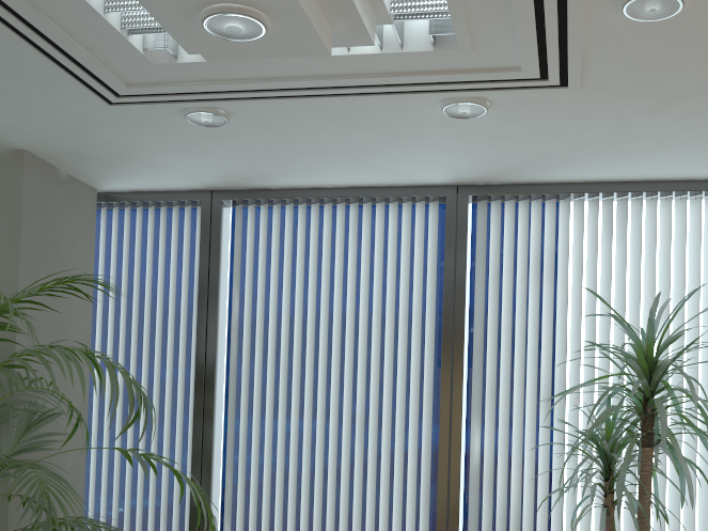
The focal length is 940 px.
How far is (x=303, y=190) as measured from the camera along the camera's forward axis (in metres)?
5.84

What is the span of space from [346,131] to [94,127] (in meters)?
1.26

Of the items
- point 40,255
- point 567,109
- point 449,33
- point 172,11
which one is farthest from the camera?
point 40,255

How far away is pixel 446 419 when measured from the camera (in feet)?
17.6

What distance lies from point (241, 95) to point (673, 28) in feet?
6.06

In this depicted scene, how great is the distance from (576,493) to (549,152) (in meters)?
1.89

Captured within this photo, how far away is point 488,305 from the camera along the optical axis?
558 cm

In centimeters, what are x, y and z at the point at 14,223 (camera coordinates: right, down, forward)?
(-183, -21, 527)

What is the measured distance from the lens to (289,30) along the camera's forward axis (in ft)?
10.8

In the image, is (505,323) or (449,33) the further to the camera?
(505,323)

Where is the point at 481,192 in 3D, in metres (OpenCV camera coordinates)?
(0.74, -0.42, 5.59)

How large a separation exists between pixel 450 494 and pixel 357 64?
2.52m

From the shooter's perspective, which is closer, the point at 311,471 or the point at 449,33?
the point at 449,33

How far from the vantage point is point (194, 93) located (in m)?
4.39

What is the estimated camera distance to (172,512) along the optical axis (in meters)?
5.80

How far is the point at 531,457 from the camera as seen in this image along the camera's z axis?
5.32 m

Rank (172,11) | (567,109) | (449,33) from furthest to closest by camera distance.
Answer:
(567,109) → (449,33) → (172,11)

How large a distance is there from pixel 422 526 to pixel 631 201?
7.38 feet

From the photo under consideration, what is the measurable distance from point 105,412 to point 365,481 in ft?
5.72

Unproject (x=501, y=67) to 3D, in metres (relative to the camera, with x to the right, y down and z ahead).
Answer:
(0.60, -0.79, 3.97)

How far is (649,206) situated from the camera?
5466mm

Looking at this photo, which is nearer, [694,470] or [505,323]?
[694,470]

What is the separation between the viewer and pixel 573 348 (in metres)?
5.40
